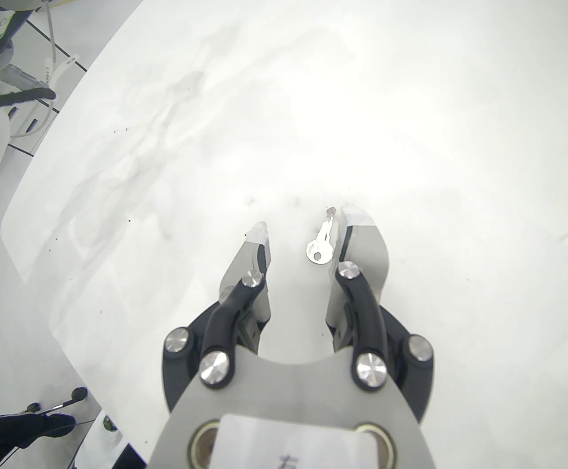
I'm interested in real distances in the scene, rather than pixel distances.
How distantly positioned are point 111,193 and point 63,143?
188 millimetres

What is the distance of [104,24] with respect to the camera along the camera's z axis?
235.0 cm

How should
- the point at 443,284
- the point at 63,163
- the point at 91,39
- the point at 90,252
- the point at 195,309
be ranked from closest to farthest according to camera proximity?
1. the point at 443,284
2. the point at 195,309
3. the point at 90,252
4. the point at 63,163
5. the point at 91,39

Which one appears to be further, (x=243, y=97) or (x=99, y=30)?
(x=99, y=30)

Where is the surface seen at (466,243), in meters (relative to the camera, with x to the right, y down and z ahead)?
(0.116, 0.015, 0.128)

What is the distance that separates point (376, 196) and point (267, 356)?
0.137 metres

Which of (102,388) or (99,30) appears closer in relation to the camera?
(102,388)

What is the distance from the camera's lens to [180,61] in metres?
0.278

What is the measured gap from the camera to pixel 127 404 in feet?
0.550

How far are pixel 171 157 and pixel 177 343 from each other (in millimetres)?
211

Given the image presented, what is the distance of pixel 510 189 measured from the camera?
5.06 inches

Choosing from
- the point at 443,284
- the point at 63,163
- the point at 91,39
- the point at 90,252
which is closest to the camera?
the point at 443,284

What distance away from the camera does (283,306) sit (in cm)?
15.1

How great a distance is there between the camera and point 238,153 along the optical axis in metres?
0.201

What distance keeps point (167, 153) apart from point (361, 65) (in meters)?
0.215

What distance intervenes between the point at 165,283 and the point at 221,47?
28.6cm

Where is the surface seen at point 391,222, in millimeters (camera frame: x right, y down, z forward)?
(75, 1, 145)

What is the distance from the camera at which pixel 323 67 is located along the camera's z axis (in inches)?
7.98

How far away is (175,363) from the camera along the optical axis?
65mm

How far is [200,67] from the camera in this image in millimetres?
261

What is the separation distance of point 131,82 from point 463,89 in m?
0.407

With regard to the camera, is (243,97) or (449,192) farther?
(243,97)

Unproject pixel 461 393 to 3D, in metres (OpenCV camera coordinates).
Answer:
(0.102, 0.099, 0.108)
